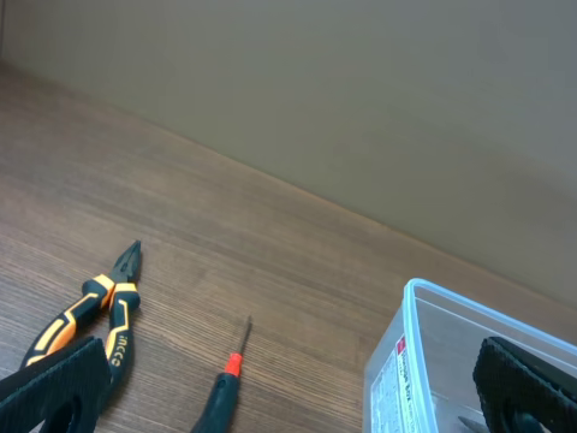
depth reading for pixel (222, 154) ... 63.8 cm
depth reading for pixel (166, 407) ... 25.2 cm
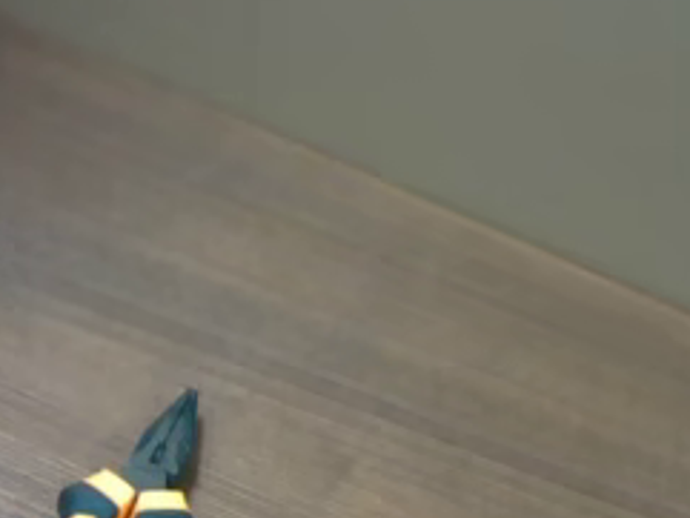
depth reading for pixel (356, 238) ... 56.0 cm
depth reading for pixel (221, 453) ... 36.9 cm
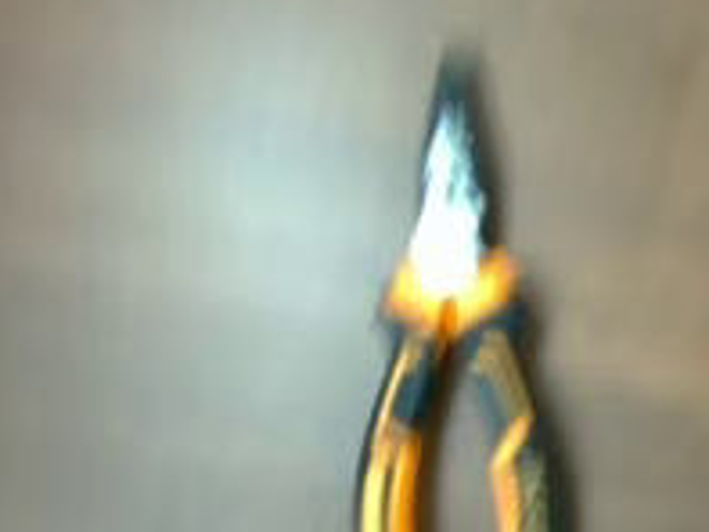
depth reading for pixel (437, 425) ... 34.0 cm
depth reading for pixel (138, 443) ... 36.8 cm
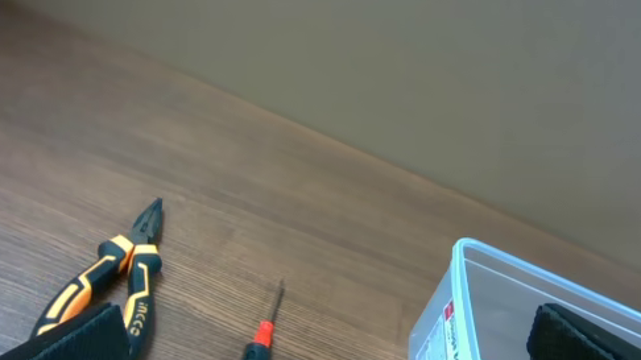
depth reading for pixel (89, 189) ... 35.8 cm
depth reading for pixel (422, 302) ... 39.3 cm
